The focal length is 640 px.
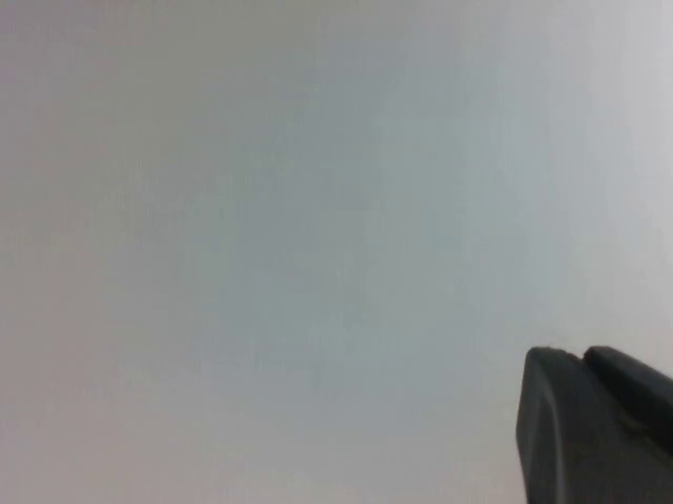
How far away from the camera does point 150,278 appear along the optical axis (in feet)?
1.559

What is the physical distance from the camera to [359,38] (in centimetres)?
45.7

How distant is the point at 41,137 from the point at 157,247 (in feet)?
0.351

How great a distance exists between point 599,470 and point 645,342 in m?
0.541

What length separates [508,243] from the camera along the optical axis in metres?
0.514

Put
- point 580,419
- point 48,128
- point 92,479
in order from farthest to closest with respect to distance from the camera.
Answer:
point 92,479 → point 48,128 → point 580,419

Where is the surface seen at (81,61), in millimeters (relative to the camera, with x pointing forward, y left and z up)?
(435, 170, 139)

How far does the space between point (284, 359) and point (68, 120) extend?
23.5 centimetres

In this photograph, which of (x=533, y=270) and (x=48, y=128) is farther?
(x=533, y=270)

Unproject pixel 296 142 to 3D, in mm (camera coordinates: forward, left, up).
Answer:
(470, 27, 92)

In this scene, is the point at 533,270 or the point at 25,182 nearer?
the point at 25,182

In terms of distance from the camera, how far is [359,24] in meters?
0.454

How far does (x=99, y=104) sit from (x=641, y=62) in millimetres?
401

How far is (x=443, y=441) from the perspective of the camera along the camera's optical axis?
543 millimetres

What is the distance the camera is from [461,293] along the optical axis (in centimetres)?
51.8

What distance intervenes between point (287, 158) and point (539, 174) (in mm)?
199

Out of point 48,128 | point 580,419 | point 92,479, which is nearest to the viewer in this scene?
point 580,419

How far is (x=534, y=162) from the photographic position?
0.501 m

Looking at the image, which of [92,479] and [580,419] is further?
[92,479]

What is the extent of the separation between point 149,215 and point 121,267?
0.044 meters

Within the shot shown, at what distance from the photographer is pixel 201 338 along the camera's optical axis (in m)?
0.492

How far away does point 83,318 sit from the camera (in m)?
0.473

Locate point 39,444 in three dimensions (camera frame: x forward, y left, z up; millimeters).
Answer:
(487, 222, -135)
